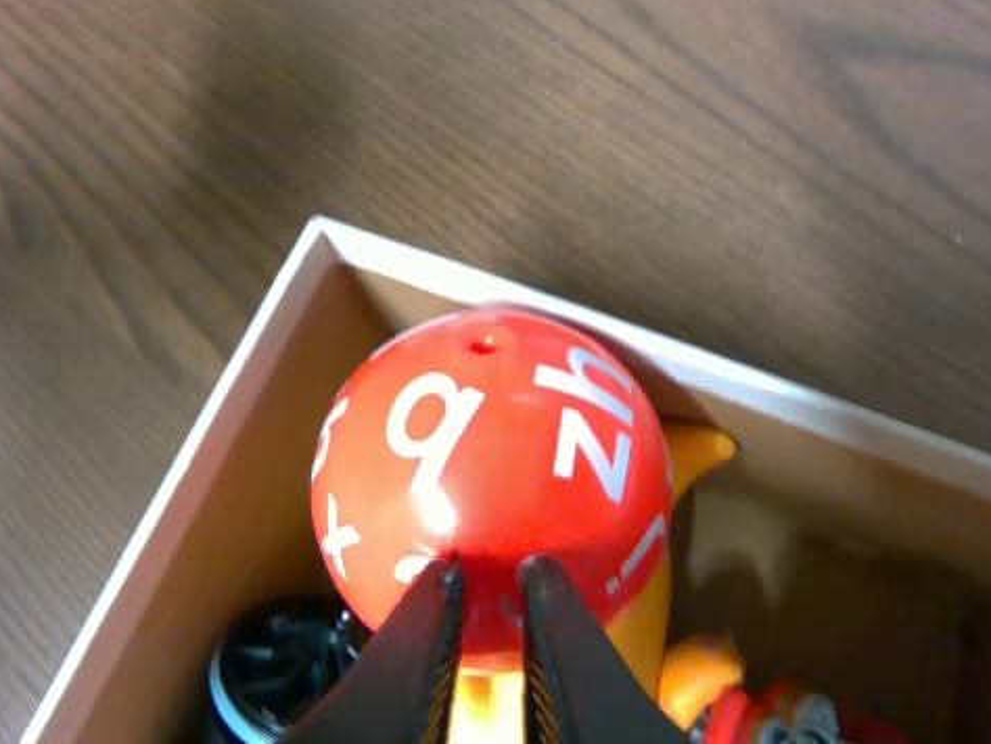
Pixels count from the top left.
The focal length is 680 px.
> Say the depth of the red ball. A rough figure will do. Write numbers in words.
Nine centimetres.
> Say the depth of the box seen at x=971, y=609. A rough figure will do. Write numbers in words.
Nineteen centimetres.
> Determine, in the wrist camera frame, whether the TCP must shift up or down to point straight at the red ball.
Up.
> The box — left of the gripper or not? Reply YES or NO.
NO.
